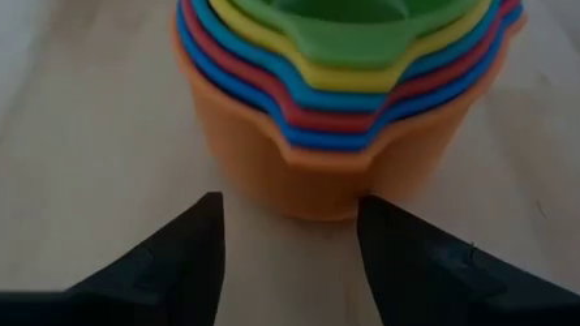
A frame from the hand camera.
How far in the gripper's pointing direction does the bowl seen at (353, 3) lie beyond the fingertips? 2.3cm
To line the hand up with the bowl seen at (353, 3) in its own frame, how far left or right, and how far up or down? 1.4cm to the right; 5.2cm up
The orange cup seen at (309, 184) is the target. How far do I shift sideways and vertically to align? 0.2cm to the right; 0.8cm up
